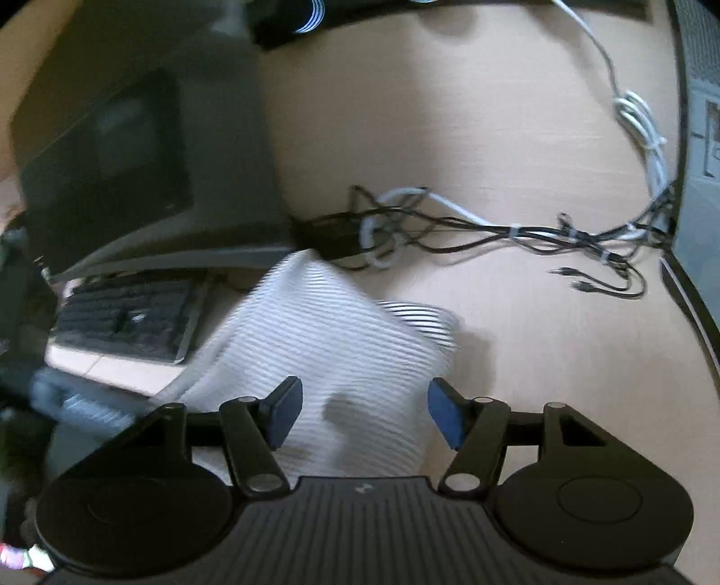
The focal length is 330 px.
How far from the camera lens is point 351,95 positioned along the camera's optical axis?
349mm

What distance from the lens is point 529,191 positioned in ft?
1.128

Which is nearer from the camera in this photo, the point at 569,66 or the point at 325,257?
the point at 569,66

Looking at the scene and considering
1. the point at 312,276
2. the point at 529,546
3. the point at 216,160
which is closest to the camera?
the point at 529,546

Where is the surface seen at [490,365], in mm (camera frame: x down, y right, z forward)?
(45, 97, 249)

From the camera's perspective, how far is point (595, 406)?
19.4 cm

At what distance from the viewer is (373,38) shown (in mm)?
293

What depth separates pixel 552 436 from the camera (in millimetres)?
69

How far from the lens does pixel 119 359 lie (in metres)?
0.362

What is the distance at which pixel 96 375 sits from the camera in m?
0.348

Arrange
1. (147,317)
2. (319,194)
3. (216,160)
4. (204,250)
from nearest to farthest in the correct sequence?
(216,160), (204,250), (147,317), (319,194)

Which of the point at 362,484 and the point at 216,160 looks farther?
the point at 216,160

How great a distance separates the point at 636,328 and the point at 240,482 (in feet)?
1.053

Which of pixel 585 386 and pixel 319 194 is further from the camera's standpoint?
pixel 319 194

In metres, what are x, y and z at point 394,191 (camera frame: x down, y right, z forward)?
(-0.127, 0.031, 0.354)

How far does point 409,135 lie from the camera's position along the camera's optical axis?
0.359 meters

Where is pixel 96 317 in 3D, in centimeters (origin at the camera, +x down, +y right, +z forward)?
(1.4, -42.0, 40.0)

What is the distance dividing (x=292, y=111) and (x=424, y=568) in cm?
47.1

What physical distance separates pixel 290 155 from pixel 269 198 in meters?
0.244

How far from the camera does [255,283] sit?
0.425 metres

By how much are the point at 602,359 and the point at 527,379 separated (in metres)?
0.071

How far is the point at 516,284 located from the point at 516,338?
0.077 meters

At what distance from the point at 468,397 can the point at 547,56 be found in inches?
13.61
